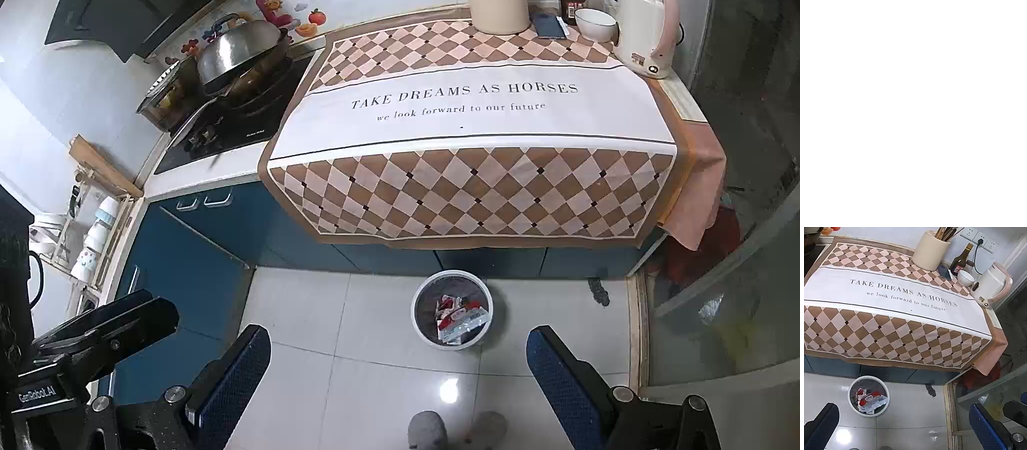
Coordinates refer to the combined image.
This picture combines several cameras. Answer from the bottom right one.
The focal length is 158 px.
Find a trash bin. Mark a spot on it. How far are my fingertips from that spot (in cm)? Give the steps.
Where the fingertips would meet: pixel (902, 399), depth ~ 13.1 cm
Trash bin: pixel (853, 404), depth ~ 92.3 cm
Ahead = object depth - fingertip depth = 92.3 - 13.1 = 79.2 cm
Right of the fingertips ~ -30.8 cm
Down from the fingertips ~ 25.6 cm
Straight-line distance = sqrt(ahead**2 + right**2 + down**2) = sqrt(79.2**2 + (-30.8)**2 + 25.6**2) = 88.8 cm
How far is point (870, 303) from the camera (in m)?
0.54
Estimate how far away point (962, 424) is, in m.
1.18
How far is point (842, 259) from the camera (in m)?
0.63
